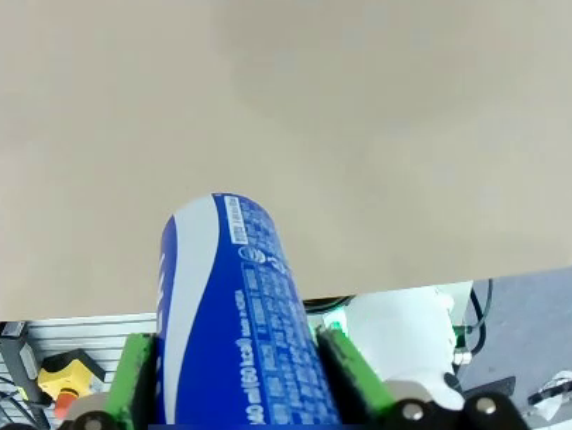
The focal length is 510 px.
Question: Using depth, how far is the spot at (203, 253) from the spot at (259, 337)?
Answer: 4.5 cm

Question: Please report the distance between the lens and the spot at (398, 41).
Answer: 33.7 cm

Question: What's the range from the camera to the spot at (259, 337)?
Answer: 13.3 cm

Question: Which one is deeper in the image, the spot at (137, 413) or the spot at (121, 332)?
Answer: The spot at (121, 332)

Question: Please report the distance between the lens and the spot at (113, 191).
Answer: 39.4 cm

Question: What depth would a depth sensor at the camera report for the spot at (86, 74)?
Answer: 33.1 cm

Question: Report the depth value at the spot at (203, 253).
Answer: 16.7 cm

